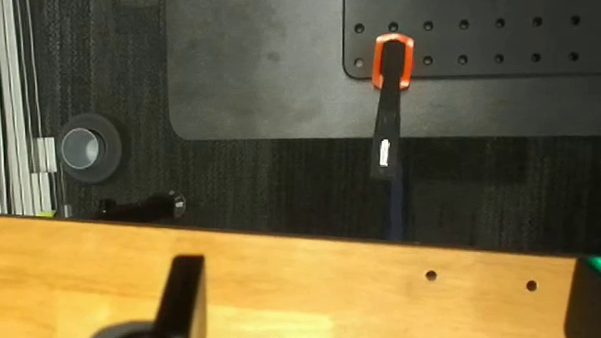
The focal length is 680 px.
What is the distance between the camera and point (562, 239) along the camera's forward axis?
129.7cm

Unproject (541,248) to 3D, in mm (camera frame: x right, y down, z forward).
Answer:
(454, 152, 1304)

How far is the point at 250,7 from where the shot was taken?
557 millimetres

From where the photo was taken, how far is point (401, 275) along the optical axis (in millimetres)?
580

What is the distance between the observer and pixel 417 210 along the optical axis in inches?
52.34

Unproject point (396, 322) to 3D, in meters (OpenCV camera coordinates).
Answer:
(0.082, 0.133, 0.583)

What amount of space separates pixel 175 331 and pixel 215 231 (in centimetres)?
49.0

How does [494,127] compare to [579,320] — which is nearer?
[579,320]

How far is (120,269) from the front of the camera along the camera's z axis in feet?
2.047

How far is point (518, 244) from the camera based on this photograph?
4.298 ft

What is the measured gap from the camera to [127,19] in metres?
1.415

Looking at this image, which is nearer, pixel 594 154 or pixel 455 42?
pixel 455 42

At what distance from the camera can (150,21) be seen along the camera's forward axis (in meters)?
1.406

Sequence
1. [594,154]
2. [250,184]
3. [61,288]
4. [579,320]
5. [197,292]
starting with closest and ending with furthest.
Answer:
[197,292] < [579,320] < [61,288] < [594,154] < [250,184]

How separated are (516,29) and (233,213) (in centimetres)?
94.4

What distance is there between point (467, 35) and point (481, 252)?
0.176 meters

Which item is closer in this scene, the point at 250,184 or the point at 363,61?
the point at 363,61

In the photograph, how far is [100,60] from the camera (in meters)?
1.429

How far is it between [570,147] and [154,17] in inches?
33.56

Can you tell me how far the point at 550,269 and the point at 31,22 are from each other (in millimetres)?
1245

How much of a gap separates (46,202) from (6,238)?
815 millimetres

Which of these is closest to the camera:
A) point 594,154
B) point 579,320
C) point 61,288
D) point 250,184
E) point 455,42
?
point 579,320

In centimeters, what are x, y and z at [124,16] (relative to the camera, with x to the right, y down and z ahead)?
(-36.7, -31.7, 141.6)
